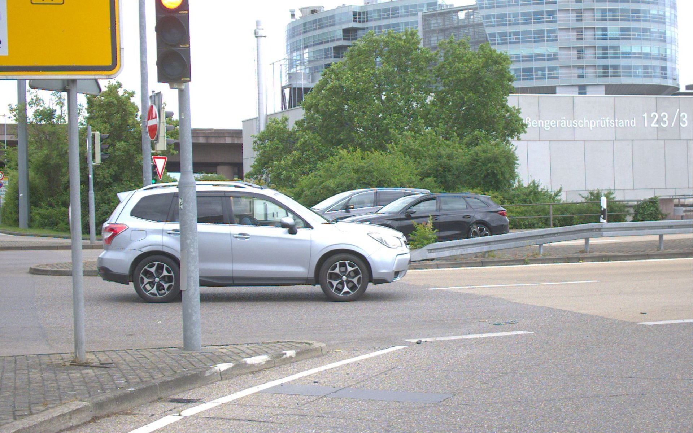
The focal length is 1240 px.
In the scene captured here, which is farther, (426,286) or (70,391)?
(426,286)

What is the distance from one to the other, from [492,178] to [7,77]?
43990 mm

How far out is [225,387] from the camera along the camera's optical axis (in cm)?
969

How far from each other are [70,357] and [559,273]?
44.5 feet

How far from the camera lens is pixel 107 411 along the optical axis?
8058 millimetres

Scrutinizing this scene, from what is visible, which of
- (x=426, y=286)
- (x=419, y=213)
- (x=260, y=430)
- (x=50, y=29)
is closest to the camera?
(x=260, y=430)

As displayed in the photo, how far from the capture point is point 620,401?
8996 mm

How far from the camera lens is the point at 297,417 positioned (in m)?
8.30

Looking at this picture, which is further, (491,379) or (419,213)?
(419,213)

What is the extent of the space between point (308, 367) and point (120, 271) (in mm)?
7153

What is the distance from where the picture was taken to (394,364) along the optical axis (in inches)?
438

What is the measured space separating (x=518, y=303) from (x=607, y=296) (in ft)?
5.62

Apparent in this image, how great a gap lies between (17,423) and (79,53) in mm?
3796

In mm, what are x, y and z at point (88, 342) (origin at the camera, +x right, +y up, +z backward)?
(-2739, -1394, -13263)

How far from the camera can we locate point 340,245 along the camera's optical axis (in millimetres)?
17355

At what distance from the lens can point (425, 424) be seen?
804cm

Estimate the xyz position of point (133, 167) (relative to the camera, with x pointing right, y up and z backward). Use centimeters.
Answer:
(-981, 208, -5754)

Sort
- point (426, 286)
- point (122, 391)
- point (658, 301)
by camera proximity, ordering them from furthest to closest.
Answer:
point (426, 286) → point (658, 301) → point (122, 391)

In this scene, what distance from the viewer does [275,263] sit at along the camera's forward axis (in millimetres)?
17423

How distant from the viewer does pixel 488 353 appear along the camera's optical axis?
12.0 metres

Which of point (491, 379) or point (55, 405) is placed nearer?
point (55, 405)

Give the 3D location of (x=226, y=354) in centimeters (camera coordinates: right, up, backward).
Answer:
(-106, -128, -1119)

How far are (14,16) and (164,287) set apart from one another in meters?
8.97
